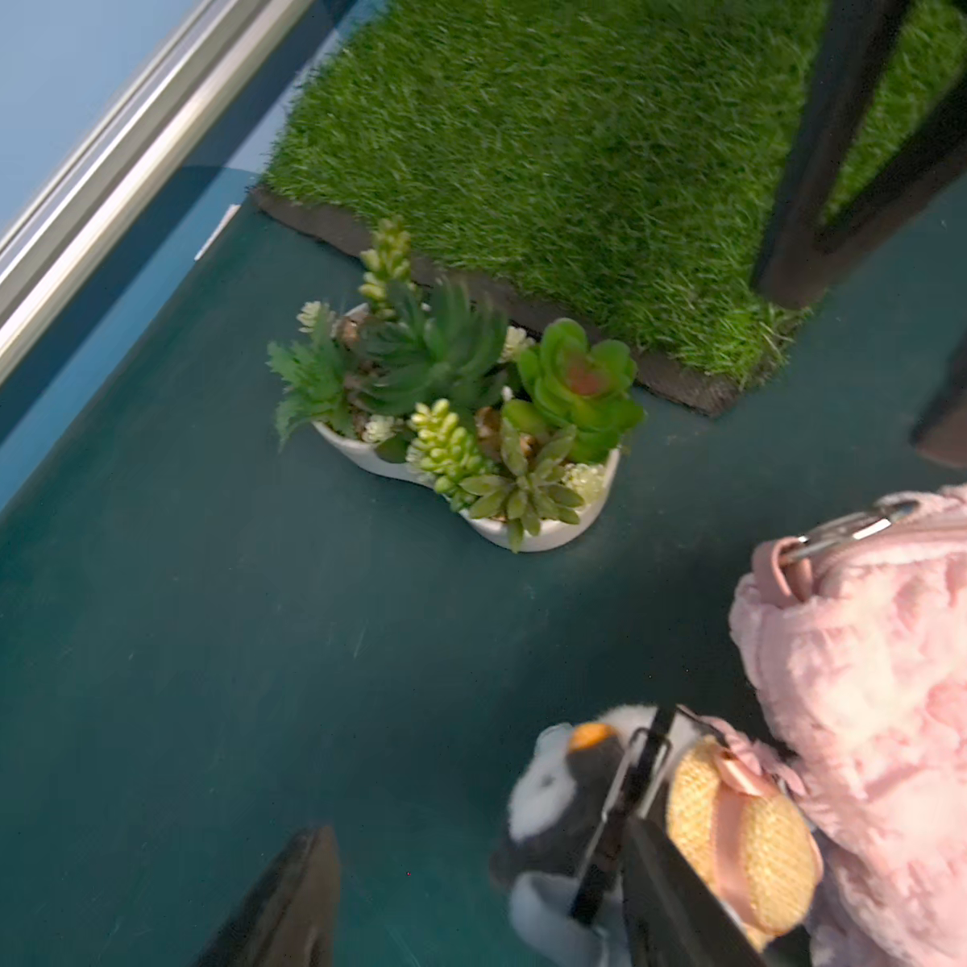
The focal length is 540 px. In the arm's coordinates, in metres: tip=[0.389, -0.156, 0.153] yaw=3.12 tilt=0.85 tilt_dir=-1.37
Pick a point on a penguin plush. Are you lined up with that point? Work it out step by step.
Penguin plush: pixel (559, 796)
Going straight down, the gripper lands at: (526, 796)
Error right in the picture ≈ 0.009 m
Error up in the picture ≈ 0.000 m
Picture right, in the arm's axes = (cos(yaw), sin(yaw)) = (cos(3.12), sin(3.12)) = (-1.000, 0.022)
Picture up, in the arm's axes = (-sin(yaw), cos(yaw)) = (-0.022, -1.000)
Move = error right * picture right + error up * picture up = 0.009 * (-1.000, 0.022) + 0.000 * (-0.022, -1.000) = (-0.009, 0.000) m
Goal = tip + move = (0.389, -0.156) + (-0.009, 0.000) = (0.380, -0.156) m
Length of the move = sqrt((-0.009)^2 + 0.000^2) = 0.009 m
Lined up (within 0.02 m)? 0.009 < 0.02, so yes
